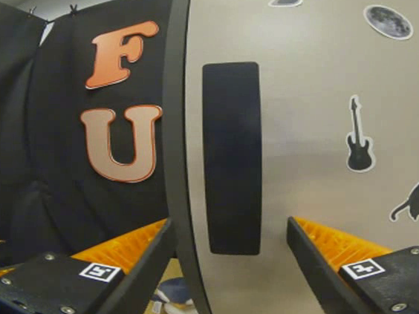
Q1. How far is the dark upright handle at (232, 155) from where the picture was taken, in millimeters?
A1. 137

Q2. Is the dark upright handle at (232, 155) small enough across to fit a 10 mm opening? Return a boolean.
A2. False

